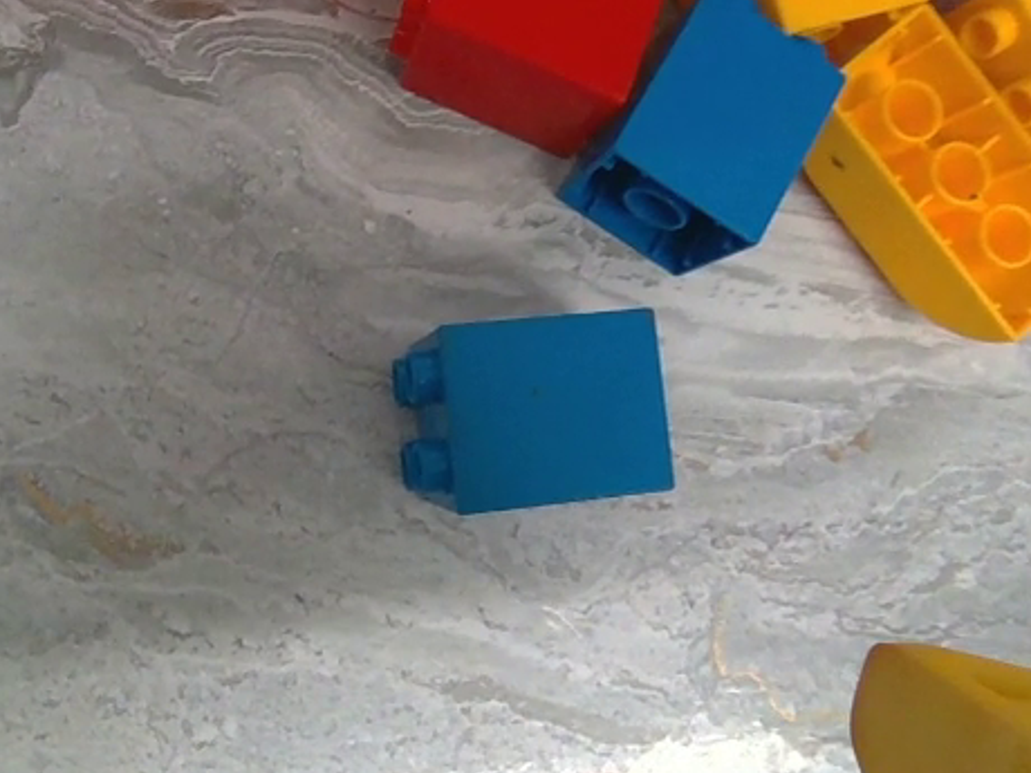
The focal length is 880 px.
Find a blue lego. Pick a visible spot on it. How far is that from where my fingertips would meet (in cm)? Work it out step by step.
Where the fingertips would meet: pixel (408, 699), depth ≈ 9.3 cm
Blue lego: pixel (686, 182), depth ≈ 15.5 cm
Forward = object depth − fingertip depth = 15.5 − 9.3 = 6.2 cm
Right of the fingertips ≈ 5.0 cm
Down from the fingertips ≈ -6.8 cm
Straight-line distance = √(forward² + right² + down²) = √(6.2² + 5.0² + (-6.8)²) = 10.5 cm
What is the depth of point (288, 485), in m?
0.172
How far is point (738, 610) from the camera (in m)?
0.182
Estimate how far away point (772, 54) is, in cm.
15.9
